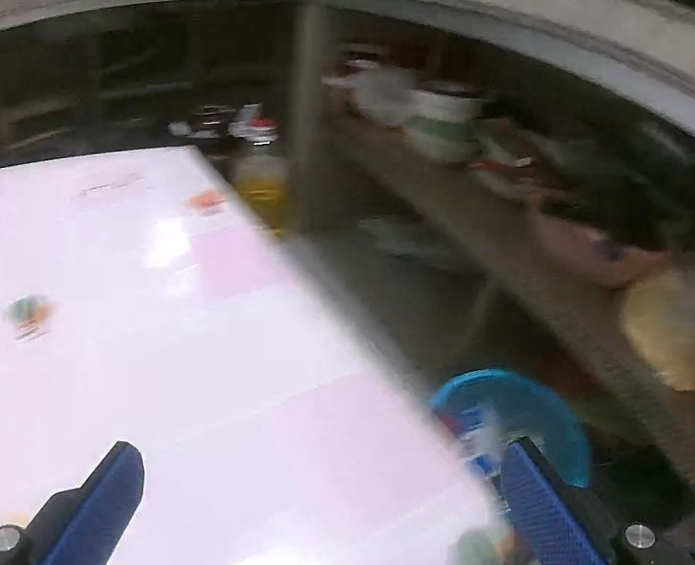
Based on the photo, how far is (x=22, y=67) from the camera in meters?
1.126

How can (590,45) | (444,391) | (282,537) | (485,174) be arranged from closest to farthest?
(282,537) < (590,45) < (444,391) < (485,174)

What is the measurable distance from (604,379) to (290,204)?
962mm

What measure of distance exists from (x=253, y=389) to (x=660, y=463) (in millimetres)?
794

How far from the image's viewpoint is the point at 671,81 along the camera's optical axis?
1.062 feet

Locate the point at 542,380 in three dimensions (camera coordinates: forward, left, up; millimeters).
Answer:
(866, -414, -199)

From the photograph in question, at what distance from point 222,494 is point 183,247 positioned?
0.238 m

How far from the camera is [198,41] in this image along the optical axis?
127.6 cm

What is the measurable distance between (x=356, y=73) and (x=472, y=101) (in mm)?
312

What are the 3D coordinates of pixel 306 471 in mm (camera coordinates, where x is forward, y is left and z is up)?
(225, 22, -102)

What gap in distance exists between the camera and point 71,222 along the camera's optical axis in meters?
0.396

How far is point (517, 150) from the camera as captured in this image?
661 mm

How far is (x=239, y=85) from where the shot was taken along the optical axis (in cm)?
146.3

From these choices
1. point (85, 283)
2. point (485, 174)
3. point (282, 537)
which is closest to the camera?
point (282, 537)

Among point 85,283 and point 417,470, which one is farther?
point 85,283

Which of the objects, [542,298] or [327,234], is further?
[327,234]

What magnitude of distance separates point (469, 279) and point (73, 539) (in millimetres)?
1212

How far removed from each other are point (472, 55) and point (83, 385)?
1281mm

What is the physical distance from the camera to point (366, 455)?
0.783 ft

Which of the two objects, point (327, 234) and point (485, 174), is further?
point (327, 234)

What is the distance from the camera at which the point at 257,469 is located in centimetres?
22.3

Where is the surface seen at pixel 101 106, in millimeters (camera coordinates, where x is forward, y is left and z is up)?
(1262, 812, 613)

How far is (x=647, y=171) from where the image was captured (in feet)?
2.244
